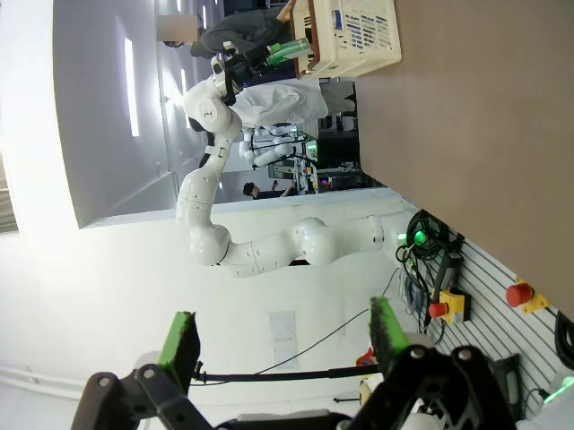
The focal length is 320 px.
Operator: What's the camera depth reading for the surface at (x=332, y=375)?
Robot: Approx. 0.66 meters
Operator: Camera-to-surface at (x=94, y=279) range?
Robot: Approx. 2.03 meters
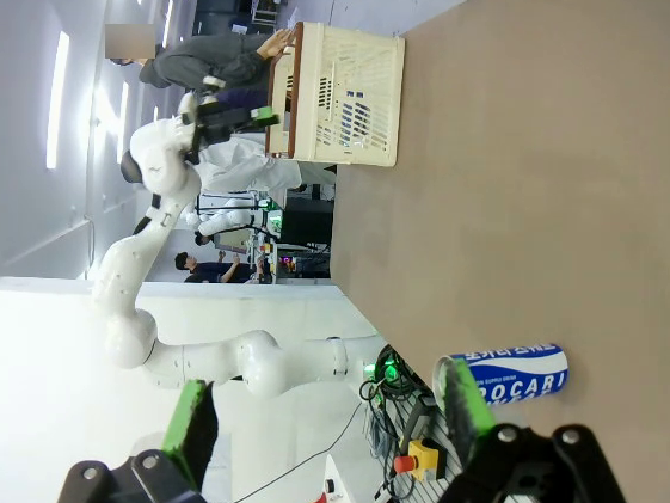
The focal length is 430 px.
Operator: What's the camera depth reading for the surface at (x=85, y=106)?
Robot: Approx. 3.31 meters
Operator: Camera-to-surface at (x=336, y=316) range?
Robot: Approx. 2.11 meters
